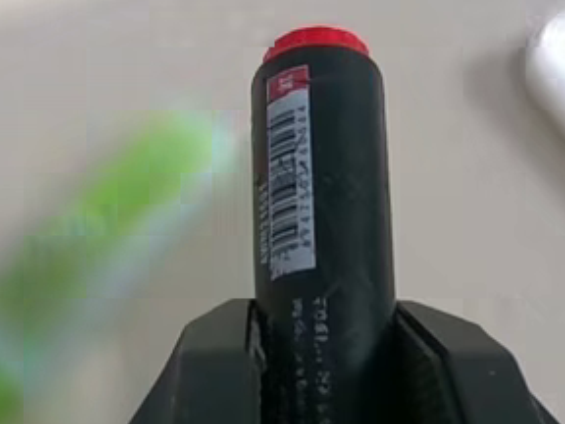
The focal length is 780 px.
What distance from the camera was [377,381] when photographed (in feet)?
0.277

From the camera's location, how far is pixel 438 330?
0.277 feet

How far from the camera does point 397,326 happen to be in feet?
0.303

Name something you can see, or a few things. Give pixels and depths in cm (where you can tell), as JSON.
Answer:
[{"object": "light green marker", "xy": [22, 328]}, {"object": "red marker", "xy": [318, 171], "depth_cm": 9.9}]

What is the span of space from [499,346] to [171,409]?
0.111 feet

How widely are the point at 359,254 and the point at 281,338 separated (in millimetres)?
14

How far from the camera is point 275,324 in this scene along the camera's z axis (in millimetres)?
89

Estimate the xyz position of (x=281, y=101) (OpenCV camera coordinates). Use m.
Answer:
(0.000, -0.015, 0.105)

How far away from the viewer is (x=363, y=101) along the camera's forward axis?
106 mm

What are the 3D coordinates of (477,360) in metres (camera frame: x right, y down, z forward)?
(0.019, 0.014, 0.075)

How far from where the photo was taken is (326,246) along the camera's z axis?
0.093 metres

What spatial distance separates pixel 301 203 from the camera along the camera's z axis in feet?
0.320

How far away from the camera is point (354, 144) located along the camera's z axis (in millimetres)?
102

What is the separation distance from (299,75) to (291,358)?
4.0 cm
